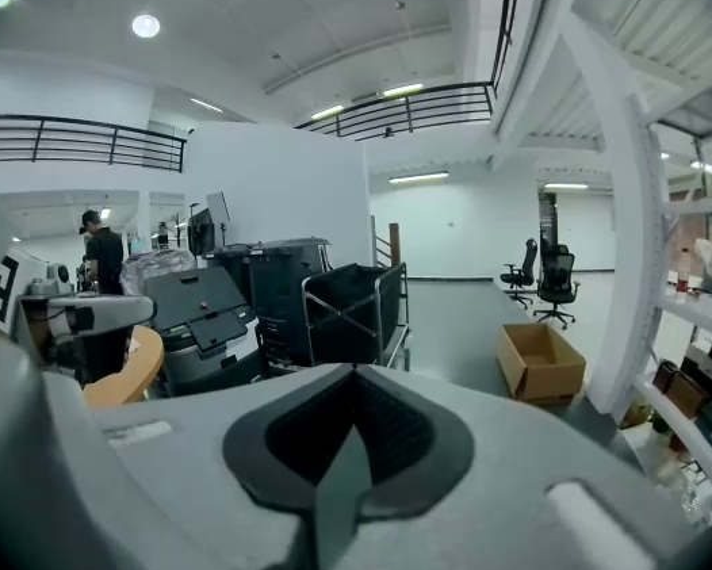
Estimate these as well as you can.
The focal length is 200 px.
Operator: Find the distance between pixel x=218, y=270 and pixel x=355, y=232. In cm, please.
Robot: About 126.3 cm apart.
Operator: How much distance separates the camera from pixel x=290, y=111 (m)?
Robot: It's about 5.305 m away.
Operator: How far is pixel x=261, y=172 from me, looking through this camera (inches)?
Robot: About 87.4 in.
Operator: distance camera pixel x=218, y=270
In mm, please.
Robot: The camera is 1173 mm from pixel x=218, y=270.
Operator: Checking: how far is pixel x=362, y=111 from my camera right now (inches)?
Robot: It's roughly 127.3 in from the lens.
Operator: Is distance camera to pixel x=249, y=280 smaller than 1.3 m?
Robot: no
